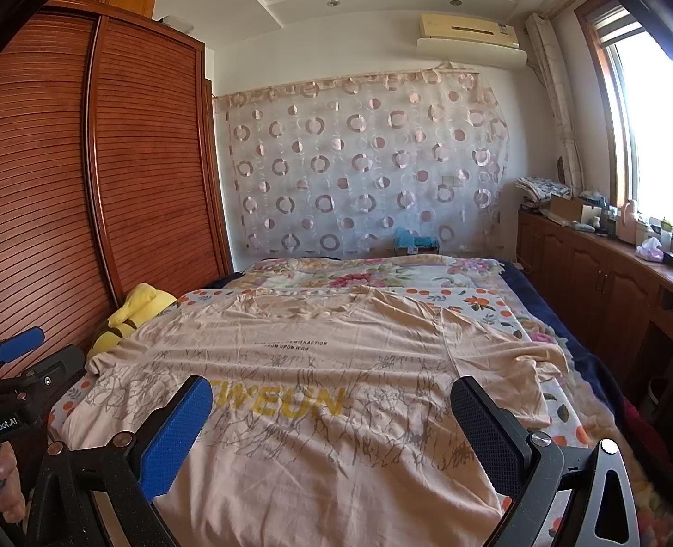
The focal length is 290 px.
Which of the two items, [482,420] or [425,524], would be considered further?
[425,524]

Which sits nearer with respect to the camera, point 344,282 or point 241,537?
point 241,537

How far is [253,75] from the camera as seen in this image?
6.161ft

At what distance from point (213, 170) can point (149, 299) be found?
894 mm

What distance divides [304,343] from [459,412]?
297 millimetres

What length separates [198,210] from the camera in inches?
48.84

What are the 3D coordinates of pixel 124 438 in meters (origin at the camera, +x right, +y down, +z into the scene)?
(-0.065, 0.048, 0.058)

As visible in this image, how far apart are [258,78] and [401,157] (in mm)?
1324

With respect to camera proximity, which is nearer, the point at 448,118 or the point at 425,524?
the point at 425,524

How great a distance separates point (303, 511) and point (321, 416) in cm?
10.2

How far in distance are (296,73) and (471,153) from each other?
145.1 centimetres

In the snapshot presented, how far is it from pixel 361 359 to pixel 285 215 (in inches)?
79.38

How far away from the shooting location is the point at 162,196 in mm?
991

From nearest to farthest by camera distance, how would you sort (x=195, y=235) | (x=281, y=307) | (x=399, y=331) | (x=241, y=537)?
(x=241, y=537) < (x=399, y=331) < (x=281, y=307) < (x=195, y=235)

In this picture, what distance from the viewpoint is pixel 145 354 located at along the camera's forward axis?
362 mm

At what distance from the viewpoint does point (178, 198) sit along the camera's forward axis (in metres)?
1.09

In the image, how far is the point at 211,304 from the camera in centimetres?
52.1

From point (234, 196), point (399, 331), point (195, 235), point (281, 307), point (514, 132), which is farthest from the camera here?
point (234, 196)

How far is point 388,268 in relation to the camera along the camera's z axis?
4.598 ft

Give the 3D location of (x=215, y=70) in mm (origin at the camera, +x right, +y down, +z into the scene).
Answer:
(-1037, -1814, 1887)

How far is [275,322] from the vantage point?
441mm

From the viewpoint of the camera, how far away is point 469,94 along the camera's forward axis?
5.483 ft

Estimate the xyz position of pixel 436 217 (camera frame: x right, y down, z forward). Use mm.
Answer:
(742, -425, 2026)
